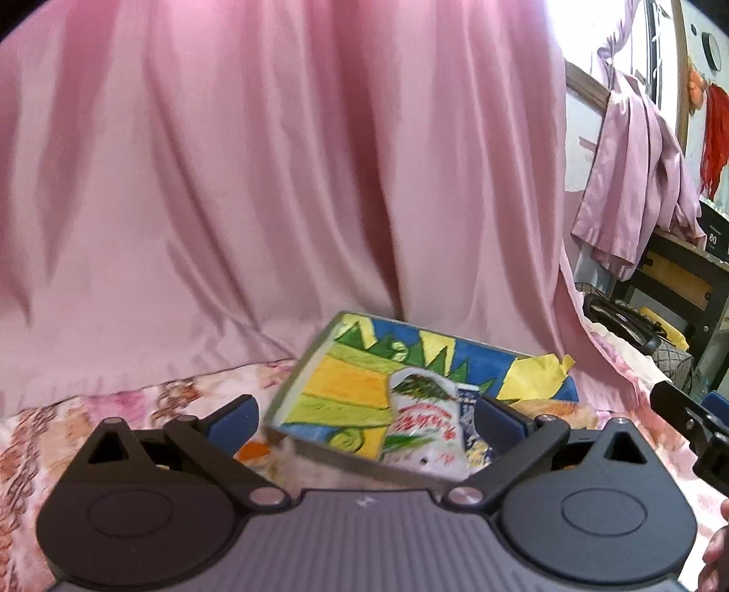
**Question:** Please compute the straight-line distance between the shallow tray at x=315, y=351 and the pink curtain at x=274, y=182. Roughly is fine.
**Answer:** about 0.22m

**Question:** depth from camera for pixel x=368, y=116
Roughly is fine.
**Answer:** about 0.38m

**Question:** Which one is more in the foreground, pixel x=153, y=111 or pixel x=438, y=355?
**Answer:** pixel x=153, y=111

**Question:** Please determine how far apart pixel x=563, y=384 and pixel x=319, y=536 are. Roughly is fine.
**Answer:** about 0.47m

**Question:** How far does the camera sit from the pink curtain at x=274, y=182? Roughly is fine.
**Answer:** about 0.39m

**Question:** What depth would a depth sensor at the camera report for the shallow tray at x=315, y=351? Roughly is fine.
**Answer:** about 0.42m

